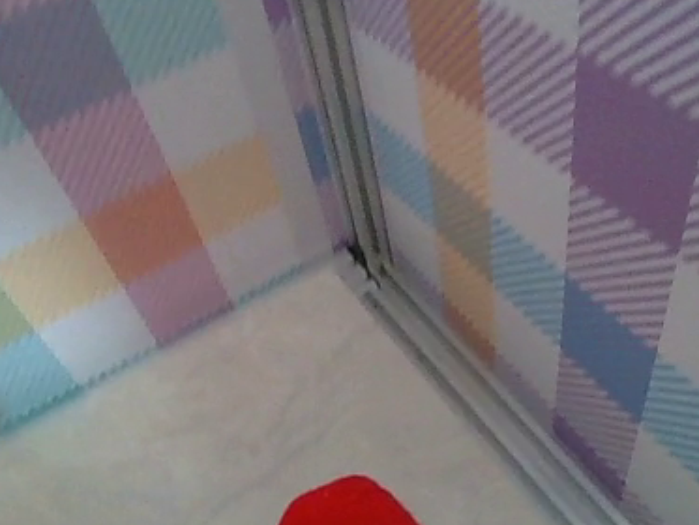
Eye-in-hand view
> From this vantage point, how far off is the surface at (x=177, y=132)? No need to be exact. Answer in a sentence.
The depth is 0.65 meters.
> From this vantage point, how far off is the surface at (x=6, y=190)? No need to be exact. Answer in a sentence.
The depth is 0.60 meters.
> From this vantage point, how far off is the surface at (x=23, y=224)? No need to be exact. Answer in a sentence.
The depth is 0.63 meters.
